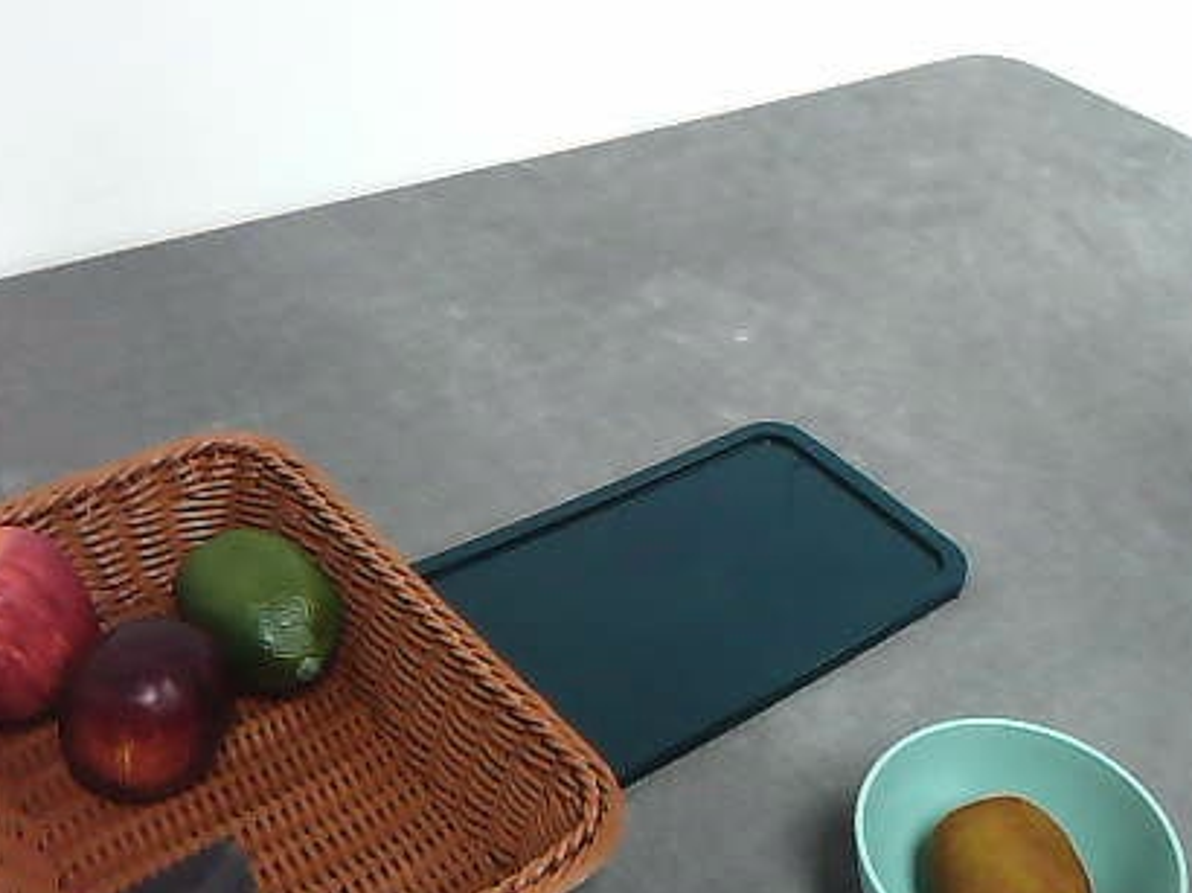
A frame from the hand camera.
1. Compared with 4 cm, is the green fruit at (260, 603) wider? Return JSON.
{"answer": true}
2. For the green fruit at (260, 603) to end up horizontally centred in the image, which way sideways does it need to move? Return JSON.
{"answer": "right"}
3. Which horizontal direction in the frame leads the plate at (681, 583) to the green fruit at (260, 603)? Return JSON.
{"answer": "left"}
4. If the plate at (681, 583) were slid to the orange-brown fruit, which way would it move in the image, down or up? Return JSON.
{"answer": "down"}
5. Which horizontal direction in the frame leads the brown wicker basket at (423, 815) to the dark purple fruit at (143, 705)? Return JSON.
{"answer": "left"}
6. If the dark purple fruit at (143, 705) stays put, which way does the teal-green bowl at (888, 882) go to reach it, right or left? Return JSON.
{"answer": "left"}
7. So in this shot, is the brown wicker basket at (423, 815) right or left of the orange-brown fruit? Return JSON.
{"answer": "left"}
